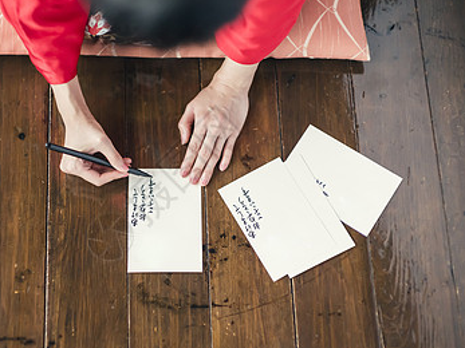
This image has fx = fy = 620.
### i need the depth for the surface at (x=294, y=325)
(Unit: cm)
It's about 82.2 centimeters away.

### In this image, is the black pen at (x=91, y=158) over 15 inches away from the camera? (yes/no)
yes

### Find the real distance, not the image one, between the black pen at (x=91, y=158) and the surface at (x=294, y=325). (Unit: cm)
Estimated: 34.5 centimeters.

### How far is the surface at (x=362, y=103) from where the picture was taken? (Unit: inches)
Its depth is about 34.8 inches.

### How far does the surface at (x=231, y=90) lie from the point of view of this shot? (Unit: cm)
About 83.9 centimeters.

